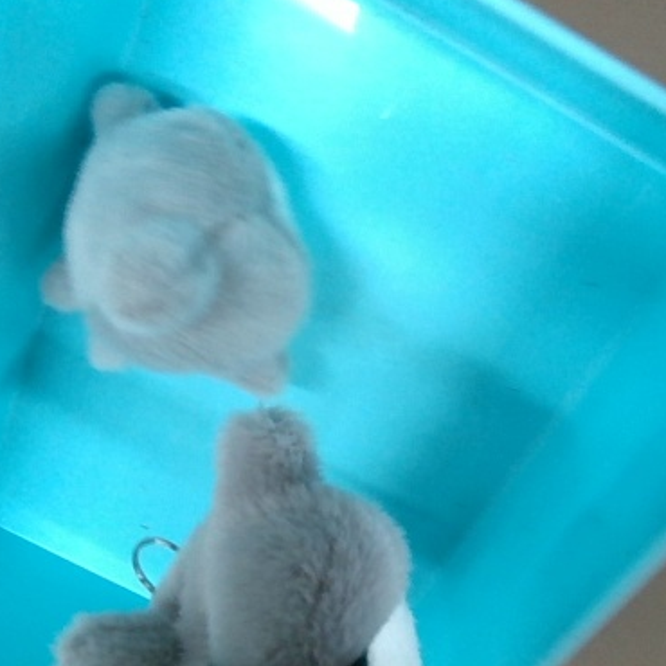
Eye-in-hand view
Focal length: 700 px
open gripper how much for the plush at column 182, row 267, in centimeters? 8.1
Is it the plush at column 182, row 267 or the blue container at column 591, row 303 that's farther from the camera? blue container
